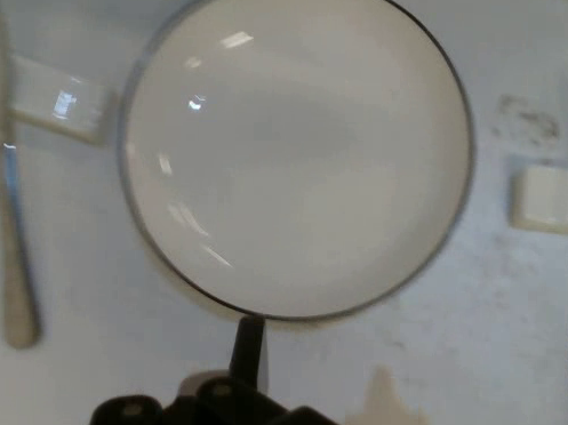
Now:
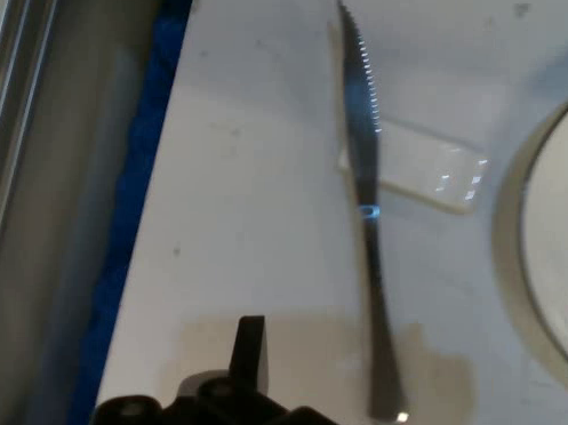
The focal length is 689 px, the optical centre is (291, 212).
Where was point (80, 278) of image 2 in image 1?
out of view
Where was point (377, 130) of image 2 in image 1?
[7, 63]
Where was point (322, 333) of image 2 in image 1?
out of view
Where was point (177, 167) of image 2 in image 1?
out of view
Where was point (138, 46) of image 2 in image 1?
out of view
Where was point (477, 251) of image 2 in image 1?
[107, 176]
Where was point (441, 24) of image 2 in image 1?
out of view
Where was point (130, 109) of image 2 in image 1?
out of view
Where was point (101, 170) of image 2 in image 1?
out of view
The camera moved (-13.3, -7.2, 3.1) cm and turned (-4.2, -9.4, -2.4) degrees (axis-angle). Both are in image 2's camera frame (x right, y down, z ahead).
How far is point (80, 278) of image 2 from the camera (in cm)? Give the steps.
Same point in image 1: out of view, so can't triangulate
Depth ~ 67.6 cm
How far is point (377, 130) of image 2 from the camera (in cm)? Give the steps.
Same point in image 1: (7, 63)
Lens distortion: small
With the camera's turn undone = (7, 63) rotated by (4.2, 9.4, 2.4) degrees = (135, 9)
Shift in x = 135 - 377 = -242 px
Pixels from centre = 135 - 291 = -156 px
Depth = (focal length * move right - pixels from centre * move ahead) / shift = (689 * (-13.3) - (-156) * 3.1) / (-242) = (-9163.7 - (-483.6)) / (-242) = -8680.1 / (-242) = 35.9 cm
